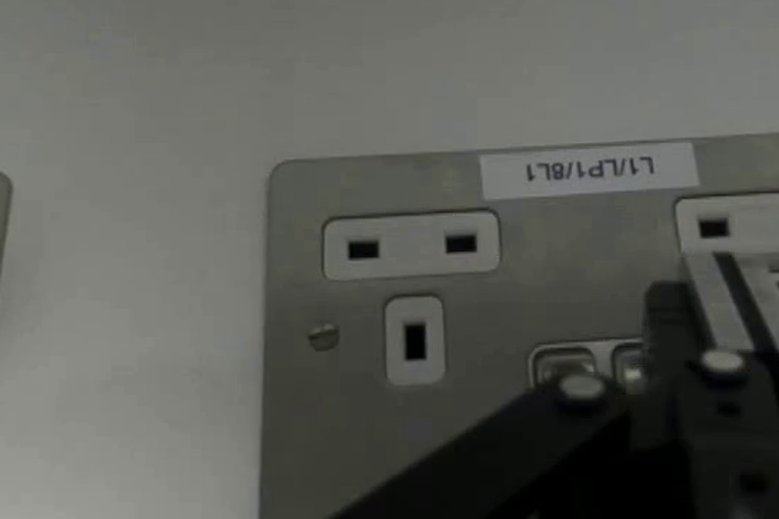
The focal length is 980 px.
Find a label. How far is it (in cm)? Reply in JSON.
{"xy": [638, 166], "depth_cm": 23.3}
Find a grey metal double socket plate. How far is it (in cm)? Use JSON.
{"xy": [352, 426], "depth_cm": 20.8}
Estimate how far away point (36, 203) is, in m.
0.226
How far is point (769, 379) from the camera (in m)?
0.123
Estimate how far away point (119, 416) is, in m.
0.208
